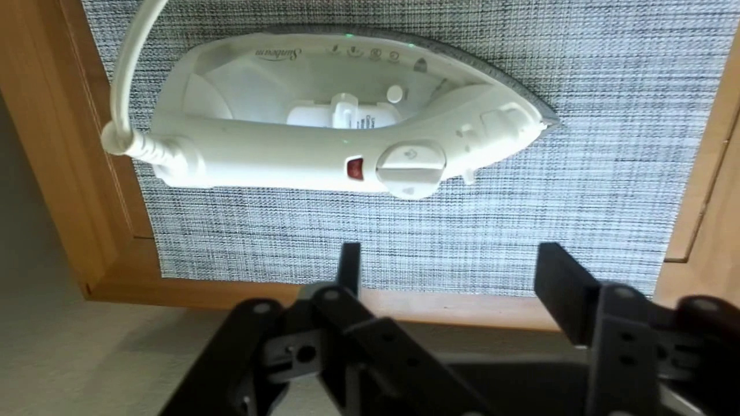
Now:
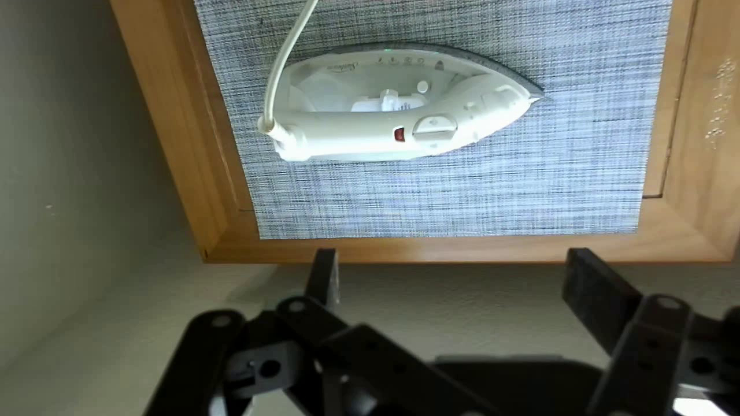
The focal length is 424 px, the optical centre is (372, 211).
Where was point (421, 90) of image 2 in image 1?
[392, 99]
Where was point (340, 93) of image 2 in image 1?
[272, 92]
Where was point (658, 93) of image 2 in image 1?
[704, 131]
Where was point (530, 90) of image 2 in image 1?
[543, 113]
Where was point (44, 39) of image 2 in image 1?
out of view
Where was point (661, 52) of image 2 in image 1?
[717, 76]
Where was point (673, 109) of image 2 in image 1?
[719, 153]
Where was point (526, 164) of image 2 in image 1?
[522, 208]
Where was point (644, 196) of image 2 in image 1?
[665, 260]
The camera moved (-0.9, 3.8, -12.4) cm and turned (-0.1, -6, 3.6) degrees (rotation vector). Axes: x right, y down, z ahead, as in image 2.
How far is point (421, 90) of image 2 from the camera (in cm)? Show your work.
Match in image 1: (392, 99)
Lens distortion: small
Without the rotation = (392, 99) rotated by (0.1, 6, -3.6) degrees = (430, 95)
Disparity in x = 430 − 421 = 9 px, too small to triangulate
Estimated depth ≈ 36.3 cm
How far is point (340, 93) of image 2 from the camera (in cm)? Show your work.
Match in image 1: (272, 92)
Lens distortion: small
Without the rotation = (272, 92) rotated by (0.1, 6, -3.6) degrees = (311, 99)
Disparity in x = 311 − 340 = -29 px
Pixels from centre = 311 − 372 = -61 px
Depth = (focal length × move right − pixels from centre × move ahead) / disparity = (424 × (-0.9) − (-61) × (-12.4)) / (-29) = (-381.6 − 756.4) / (-29) = -1138 / (-29) = 39.2 cm
